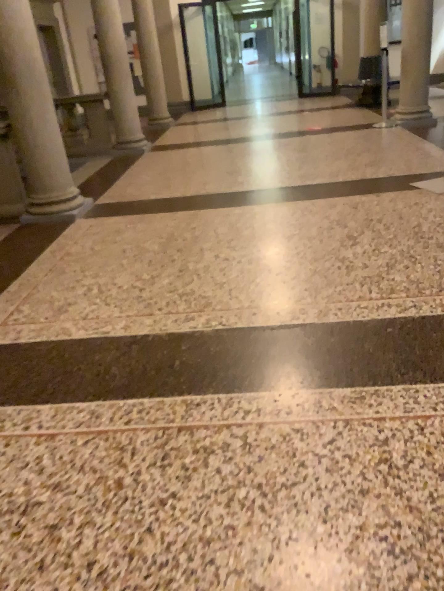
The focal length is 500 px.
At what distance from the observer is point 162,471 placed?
170 cm

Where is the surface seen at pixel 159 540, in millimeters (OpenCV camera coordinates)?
(-179, 734, 1448)

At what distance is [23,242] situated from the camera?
424 cm

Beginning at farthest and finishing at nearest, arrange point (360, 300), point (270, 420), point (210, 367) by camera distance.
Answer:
point (360, 300) > point (210, 367) > point (270, 420)

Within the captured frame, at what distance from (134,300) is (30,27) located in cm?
273

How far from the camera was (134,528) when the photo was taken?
1497mm

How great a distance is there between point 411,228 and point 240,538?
2.67m

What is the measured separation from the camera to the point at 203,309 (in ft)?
8.94

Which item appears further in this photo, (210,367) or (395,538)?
(210,367)

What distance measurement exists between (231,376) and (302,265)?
46.9 inches

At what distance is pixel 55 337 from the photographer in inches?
104

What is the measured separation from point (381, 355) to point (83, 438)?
1.29m

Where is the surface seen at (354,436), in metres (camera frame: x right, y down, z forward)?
(0.47, 0.52, 1.74)

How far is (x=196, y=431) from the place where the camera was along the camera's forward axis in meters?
1.86

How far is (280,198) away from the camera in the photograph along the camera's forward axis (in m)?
4.55

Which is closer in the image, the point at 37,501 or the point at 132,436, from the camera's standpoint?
the point at 37,501

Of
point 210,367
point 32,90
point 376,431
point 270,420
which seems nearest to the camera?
point 376,431

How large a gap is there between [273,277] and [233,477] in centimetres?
155

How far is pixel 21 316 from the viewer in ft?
9.54

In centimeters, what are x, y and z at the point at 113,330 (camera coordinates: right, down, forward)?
(-57, 22, 263)

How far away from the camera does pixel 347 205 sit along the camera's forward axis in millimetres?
4164

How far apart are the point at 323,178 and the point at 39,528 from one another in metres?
4.19
